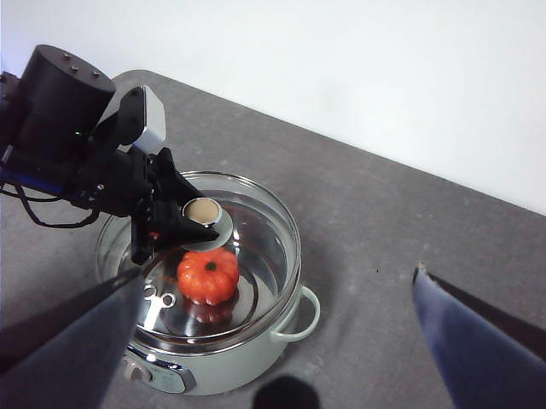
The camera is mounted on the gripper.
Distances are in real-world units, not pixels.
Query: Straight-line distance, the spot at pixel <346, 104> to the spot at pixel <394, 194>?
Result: 216 mm
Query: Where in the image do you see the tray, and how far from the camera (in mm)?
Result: Tray not visible
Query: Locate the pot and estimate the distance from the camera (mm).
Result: <257, 359>, 438 mm
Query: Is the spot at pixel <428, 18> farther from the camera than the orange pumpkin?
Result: Yes
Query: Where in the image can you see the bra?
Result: Not in frame
